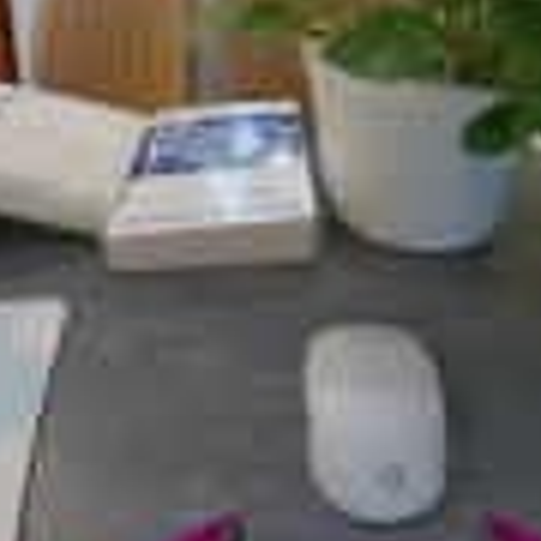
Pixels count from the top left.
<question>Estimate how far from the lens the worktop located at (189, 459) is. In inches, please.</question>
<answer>I'd say 9.3 inches.</answer>
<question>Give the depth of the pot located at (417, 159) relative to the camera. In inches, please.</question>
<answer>Estimated at 11.7 inches.</answer>
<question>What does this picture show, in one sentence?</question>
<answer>It shows a grey desktop with a white mouse, a thick paperback book, a white box-like object and a potted plant.</answer>
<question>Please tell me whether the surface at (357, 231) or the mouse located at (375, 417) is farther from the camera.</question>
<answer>The surface at (357, 231) is more distant.</answer>
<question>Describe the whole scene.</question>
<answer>A white computer mouse sits on a dark grey surface, with part of a pale blue and white flat item at the left edge. Behind it are a thick blue and white book, a white box-like object and a leafy green plant in a white pot. Two magenta tips show at the bottom edge, and there are wooden panels in the background.</answer>
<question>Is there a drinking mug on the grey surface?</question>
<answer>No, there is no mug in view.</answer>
